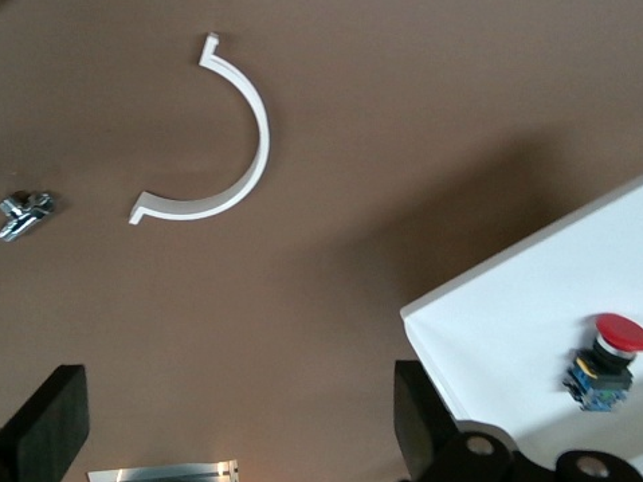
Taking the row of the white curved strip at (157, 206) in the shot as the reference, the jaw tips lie below it.
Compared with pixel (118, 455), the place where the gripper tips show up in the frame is higher.
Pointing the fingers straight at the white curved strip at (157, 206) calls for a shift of 104 mm left and 6 mm up.
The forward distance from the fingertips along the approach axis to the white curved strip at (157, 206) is 334 mm.
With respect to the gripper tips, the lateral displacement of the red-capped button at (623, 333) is 283 mm right.
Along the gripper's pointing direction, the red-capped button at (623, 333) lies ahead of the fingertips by 235 mm.
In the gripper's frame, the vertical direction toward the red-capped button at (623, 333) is down.
